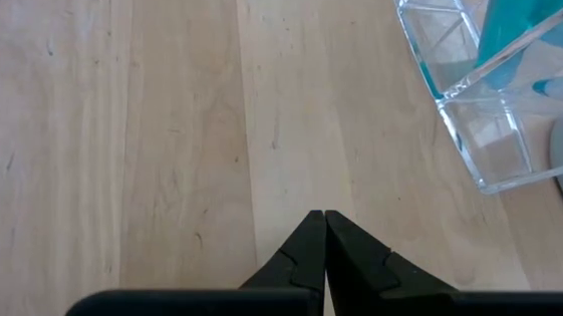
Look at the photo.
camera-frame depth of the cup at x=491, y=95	20.2 cm.
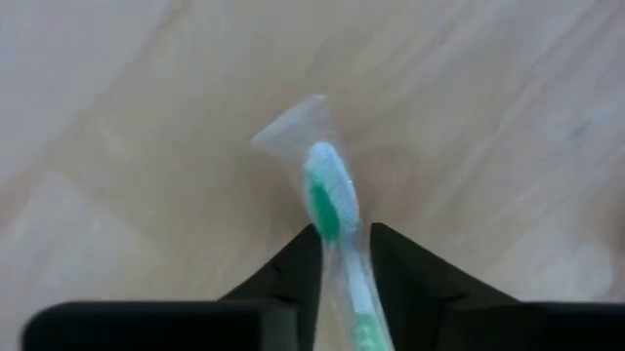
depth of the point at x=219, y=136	10.3 cm.
